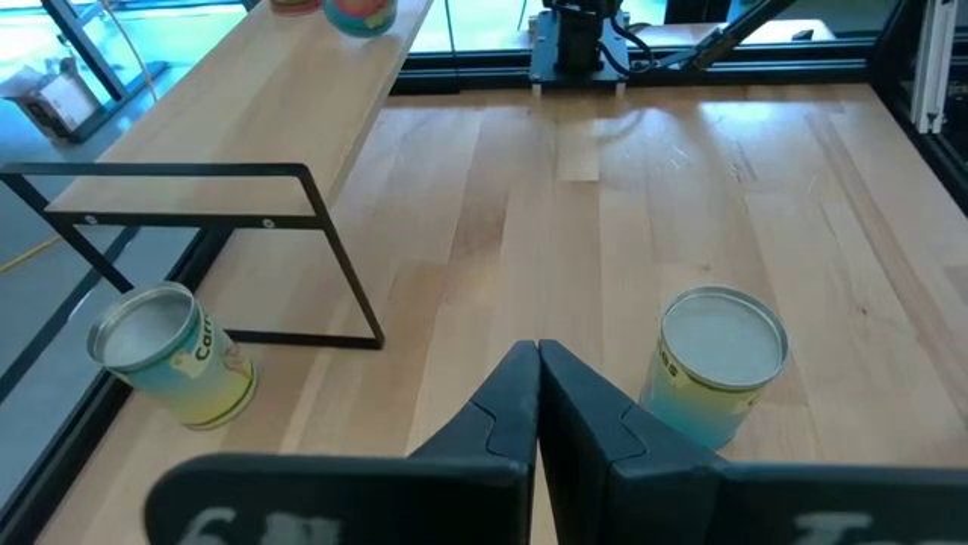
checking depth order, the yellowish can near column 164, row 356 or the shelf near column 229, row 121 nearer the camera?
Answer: The yellowish can.
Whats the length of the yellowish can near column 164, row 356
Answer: 4.5in.
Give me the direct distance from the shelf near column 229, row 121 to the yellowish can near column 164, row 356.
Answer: 7.3in.
